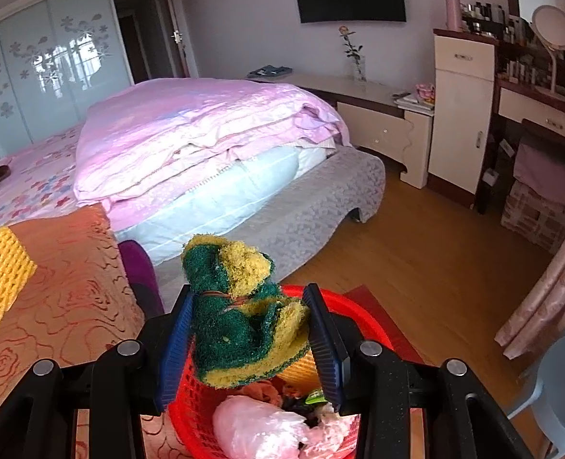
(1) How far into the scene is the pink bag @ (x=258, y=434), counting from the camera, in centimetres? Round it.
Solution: Around 20 centimetres.
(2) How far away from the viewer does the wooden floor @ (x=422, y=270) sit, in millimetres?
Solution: Around 989 millimetres.
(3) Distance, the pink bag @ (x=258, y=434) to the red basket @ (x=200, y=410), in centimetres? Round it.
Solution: Around 8 centimetres.
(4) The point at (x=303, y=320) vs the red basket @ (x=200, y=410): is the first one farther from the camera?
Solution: Nope.
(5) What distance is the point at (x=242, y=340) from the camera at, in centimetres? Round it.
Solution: Around 9 centimetres.
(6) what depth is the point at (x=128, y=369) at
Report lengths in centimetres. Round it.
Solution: Around 6 centimetres.
